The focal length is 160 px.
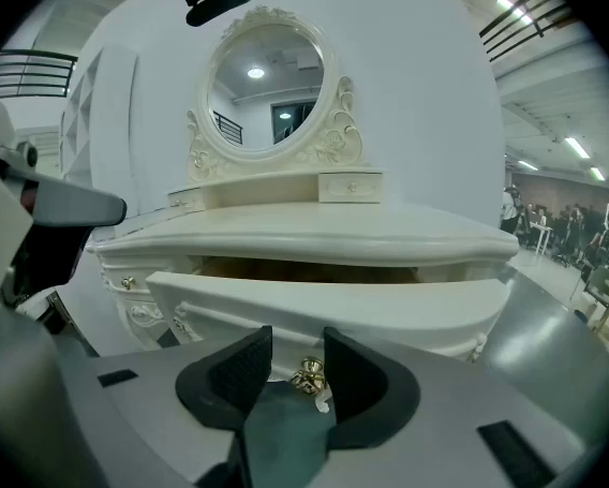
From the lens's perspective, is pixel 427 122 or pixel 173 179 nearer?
pixel 427 122

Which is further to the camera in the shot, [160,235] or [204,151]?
[204,151]

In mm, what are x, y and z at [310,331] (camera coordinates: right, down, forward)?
(4, 59, 101)

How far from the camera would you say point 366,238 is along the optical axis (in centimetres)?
13.5

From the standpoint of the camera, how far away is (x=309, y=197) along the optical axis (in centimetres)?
50.6

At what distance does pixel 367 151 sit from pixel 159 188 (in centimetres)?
93.5

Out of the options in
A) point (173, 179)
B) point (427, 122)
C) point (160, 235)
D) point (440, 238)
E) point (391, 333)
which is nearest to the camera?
point (391, 333)

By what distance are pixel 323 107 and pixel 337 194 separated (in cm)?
30.8

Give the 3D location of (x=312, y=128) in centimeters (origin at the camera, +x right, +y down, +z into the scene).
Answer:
(2.8, -37.3, 46.0)

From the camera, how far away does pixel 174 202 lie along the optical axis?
473 millimetres

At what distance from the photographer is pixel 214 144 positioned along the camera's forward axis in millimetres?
505

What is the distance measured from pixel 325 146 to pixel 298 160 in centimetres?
9.9

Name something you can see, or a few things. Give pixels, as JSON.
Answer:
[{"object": "gold knob", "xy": [309, 378]}]

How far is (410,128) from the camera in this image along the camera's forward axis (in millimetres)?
435

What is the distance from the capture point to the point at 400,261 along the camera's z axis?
0.13 metres

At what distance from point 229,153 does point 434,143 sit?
0.74 metres

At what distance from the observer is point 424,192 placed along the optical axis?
1.632ft

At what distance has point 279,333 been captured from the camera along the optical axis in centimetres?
10.4
